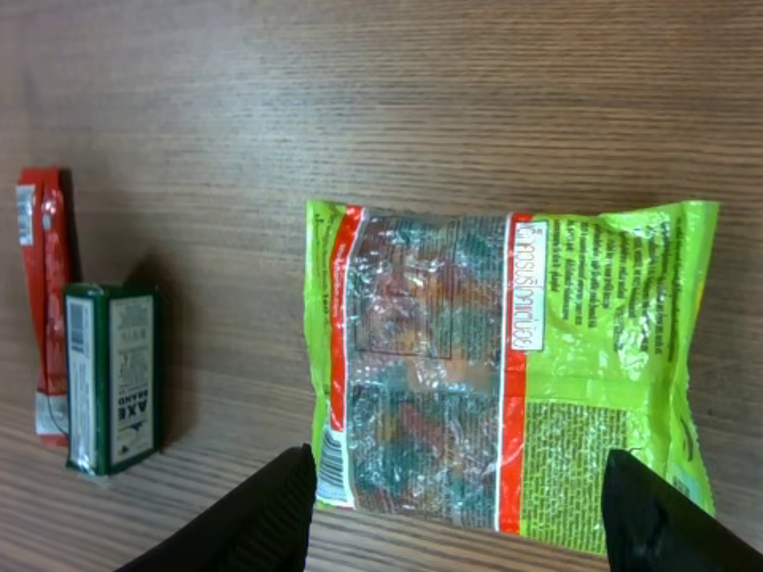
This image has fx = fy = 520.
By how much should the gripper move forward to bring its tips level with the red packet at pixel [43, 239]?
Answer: approximately 0.189 m
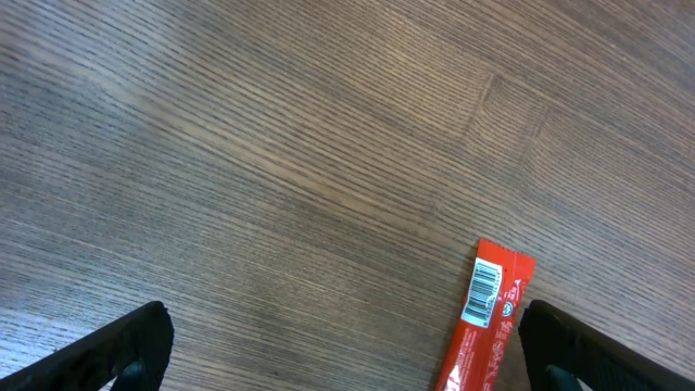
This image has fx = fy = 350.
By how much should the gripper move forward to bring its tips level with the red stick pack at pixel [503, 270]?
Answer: approximately 0.077 m
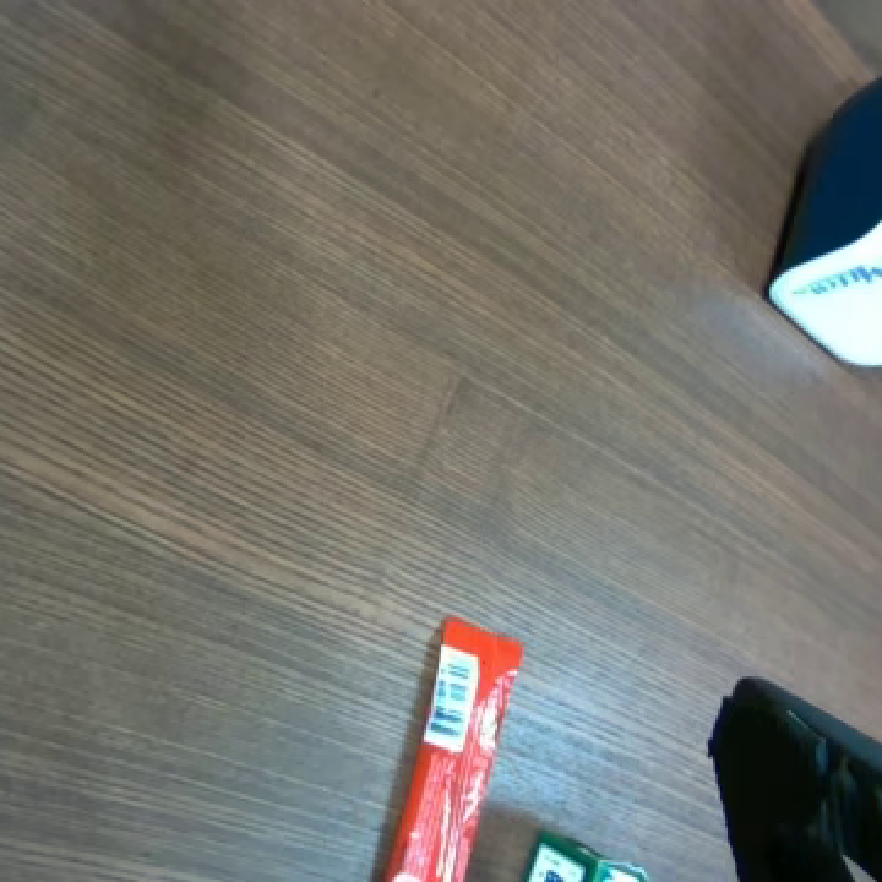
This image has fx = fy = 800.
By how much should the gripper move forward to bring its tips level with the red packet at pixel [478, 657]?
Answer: approximately 0.151 m
